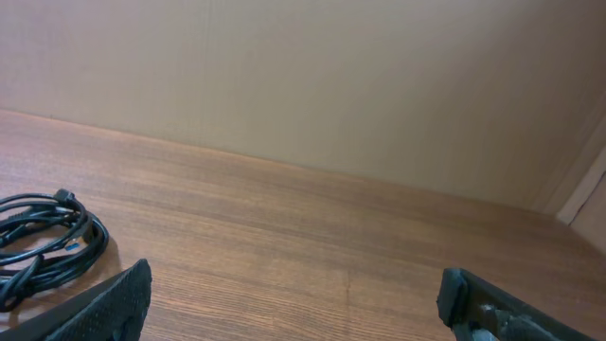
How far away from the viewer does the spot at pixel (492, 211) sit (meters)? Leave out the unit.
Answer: 0.610
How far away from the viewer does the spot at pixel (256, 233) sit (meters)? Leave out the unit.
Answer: 0.410
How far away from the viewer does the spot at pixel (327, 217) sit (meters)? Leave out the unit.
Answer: 0.478
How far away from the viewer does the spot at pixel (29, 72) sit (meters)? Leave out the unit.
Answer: 0.594
